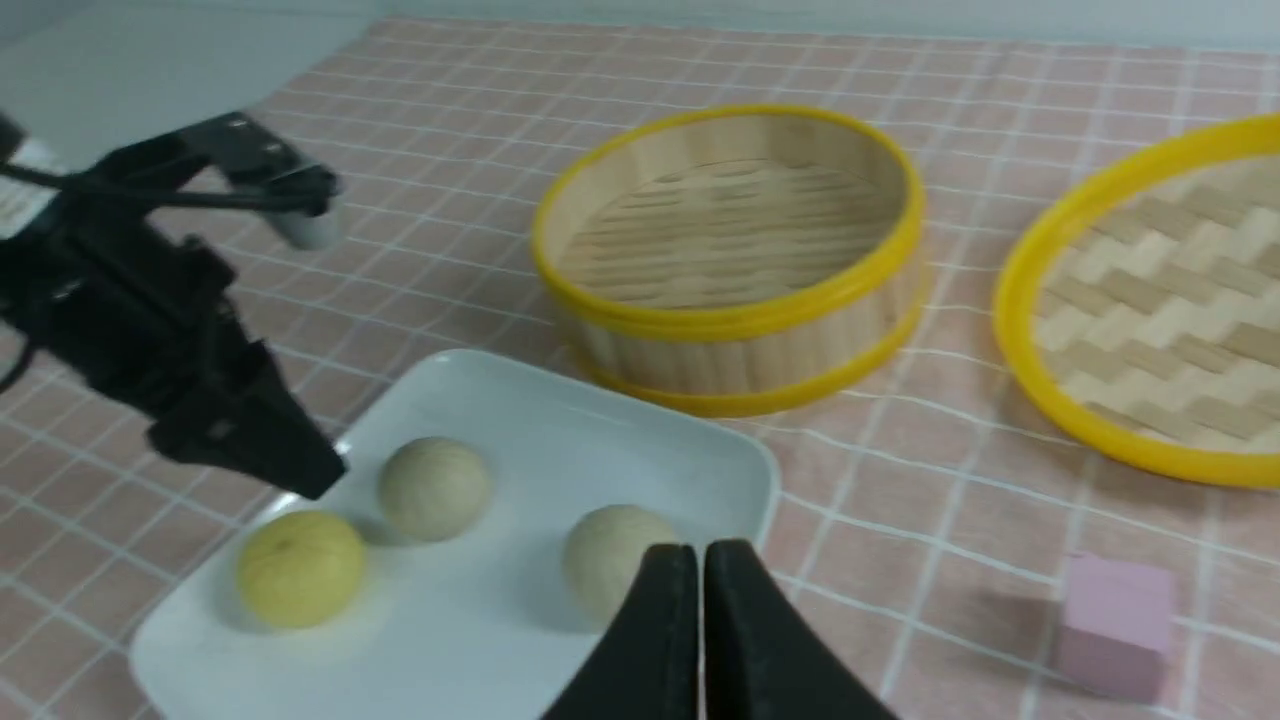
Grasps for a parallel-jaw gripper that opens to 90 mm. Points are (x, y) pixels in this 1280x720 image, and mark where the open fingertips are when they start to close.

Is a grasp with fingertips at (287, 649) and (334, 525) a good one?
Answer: Yes

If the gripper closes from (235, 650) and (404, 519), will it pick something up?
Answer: No

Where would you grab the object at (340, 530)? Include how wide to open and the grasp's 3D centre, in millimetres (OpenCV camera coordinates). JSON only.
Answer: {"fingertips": [[237, 636], [384, 533]], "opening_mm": 75, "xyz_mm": [-159, 95, 420]}

